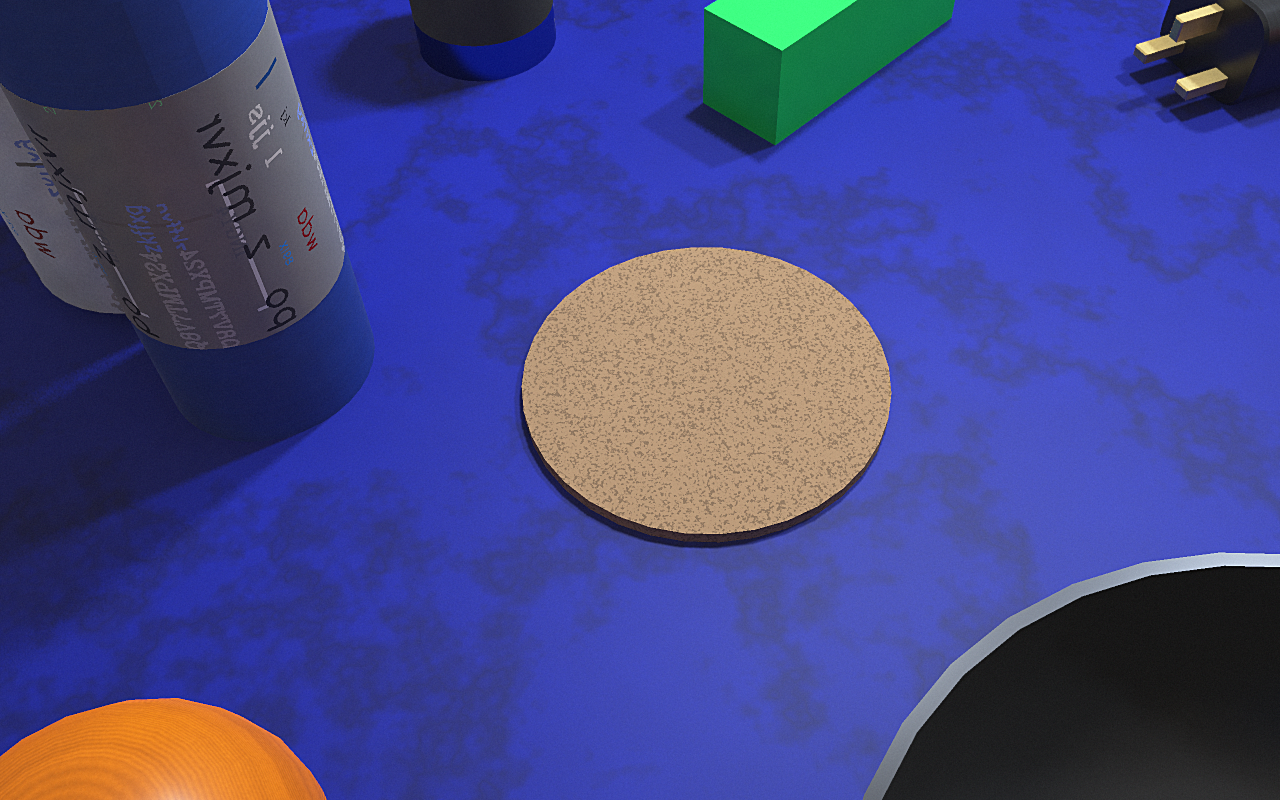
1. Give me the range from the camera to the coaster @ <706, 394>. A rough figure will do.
0.33 metres from the camera.
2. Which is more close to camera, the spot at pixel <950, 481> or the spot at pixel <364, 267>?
The spot at pixel <950, 481>, I think.
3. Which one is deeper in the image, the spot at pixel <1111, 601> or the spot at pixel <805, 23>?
the spot at pixel <805, 23>
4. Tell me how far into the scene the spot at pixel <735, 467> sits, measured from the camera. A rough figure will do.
The depth is 0.32 metres.
